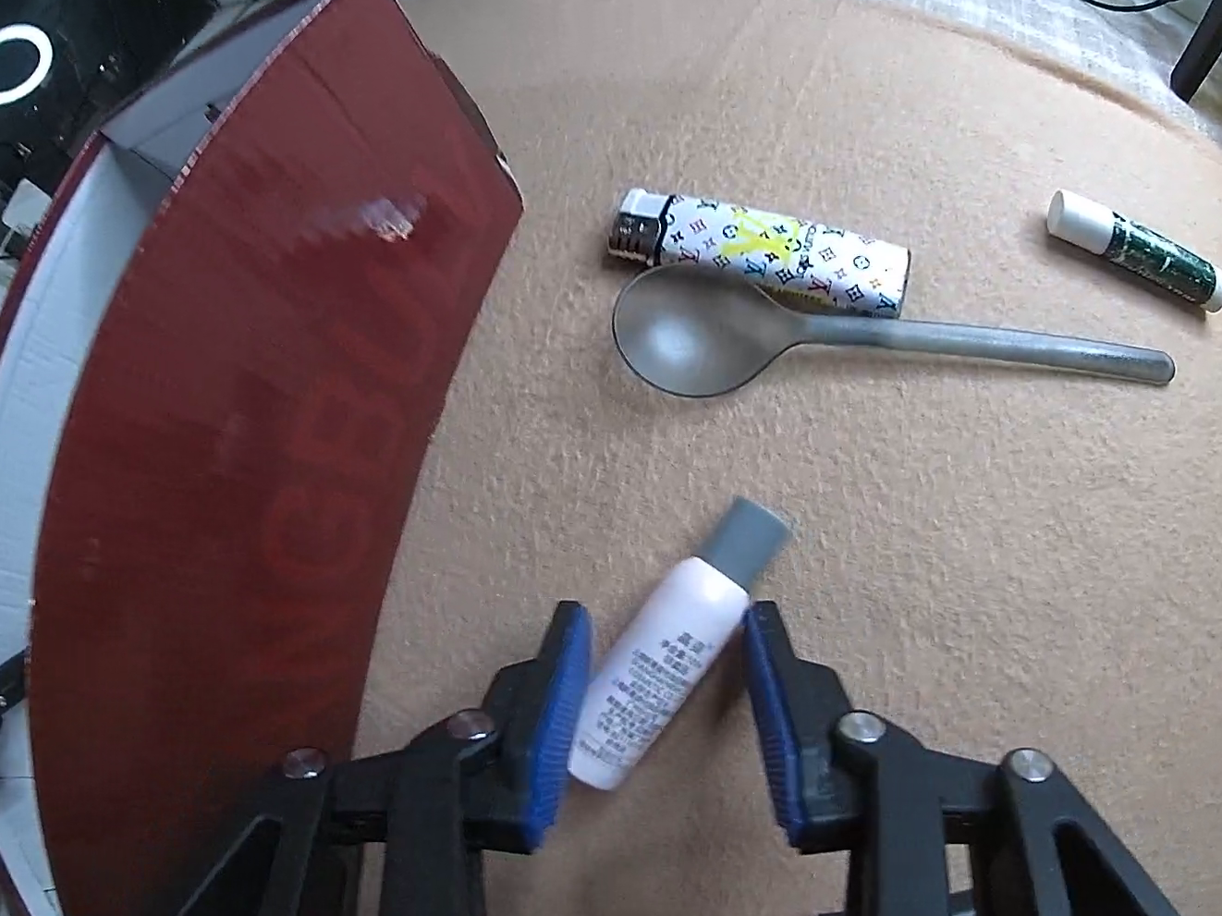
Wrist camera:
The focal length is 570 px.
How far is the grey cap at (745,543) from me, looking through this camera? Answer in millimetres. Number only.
124
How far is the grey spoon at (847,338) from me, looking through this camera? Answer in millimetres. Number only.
137
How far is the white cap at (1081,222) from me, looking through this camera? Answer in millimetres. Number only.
124
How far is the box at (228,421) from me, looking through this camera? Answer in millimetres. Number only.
86
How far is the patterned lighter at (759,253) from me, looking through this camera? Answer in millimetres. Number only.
140
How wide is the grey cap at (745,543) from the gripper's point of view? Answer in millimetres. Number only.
15
